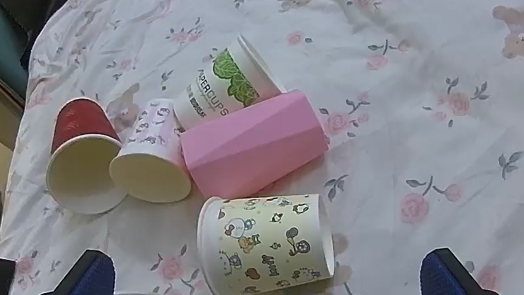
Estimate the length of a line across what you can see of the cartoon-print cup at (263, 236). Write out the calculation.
Actual size ≈ 5.7 cm
Edges: (256, 197), (273, 289)
Size in pixels = √((273 - 256)² + (289 - 197)²) = 94 px
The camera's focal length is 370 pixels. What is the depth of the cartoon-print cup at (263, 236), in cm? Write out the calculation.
Depth = focal length × actual size / size in pixels = 370 × 5.7 / 94 = 22.4 cm
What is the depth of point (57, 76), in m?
0.531
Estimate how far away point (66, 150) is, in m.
0.294
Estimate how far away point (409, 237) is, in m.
0.225
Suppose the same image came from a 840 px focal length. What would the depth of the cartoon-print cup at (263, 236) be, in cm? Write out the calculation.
Depth = focal length × actual size / size in pixels = 840 × 5.7 / 94 = 50.9 cm
